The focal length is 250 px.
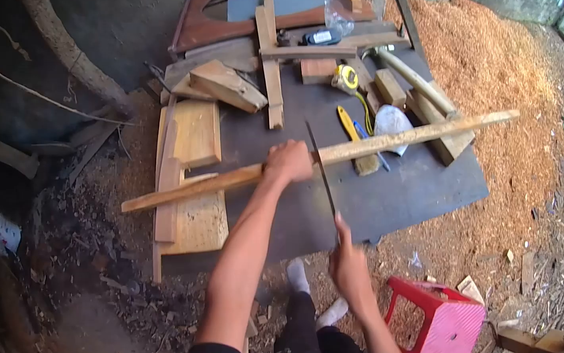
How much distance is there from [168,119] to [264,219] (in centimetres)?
40.0

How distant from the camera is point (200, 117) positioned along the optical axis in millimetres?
559

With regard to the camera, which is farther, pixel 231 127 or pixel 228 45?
pixel 228 45

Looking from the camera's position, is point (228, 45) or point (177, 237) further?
point (228, 45)

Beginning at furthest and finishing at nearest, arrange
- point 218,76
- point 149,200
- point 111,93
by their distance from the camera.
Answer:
1. point 111,93
2. point 218,76
3. point 149,200

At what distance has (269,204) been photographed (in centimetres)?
34.3

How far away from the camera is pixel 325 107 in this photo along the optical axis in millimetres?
565

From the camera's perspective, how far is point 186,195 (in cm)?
44.5

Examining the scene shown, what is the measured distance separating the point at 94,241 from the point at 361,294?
179.3 centimetres

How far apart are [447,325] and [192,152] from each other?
100.0 cm

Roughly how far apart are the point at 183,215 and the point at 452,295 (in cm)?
121.8

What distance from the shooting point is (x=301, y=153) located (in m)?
0.42

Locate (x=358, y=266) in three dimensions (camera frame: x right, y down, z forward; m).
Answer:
(0.119, 0.141, 0.351)

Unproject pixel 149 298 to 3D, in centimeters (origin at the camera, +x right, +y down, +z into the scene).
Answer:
(-80.7, 73.5, 118.3)

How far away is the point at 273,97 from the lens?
0.56 metres

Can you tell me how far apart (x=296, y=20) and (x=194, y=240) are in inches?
27.56

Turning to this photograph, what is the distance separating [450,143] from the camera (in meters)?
0.46

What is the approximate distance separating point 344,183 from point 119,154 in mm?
1560

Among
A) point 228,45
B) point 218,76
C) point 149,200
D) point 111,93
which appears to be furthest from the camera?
point 111,93

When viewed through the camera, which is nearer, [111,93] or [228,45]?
[228,45]

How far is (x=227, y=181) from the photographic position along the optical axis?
17.37 inches

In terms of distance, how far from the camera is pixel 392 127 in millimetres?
508

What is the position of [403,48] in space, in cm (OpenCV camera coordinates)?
(37.2, -39.3, 60.8)
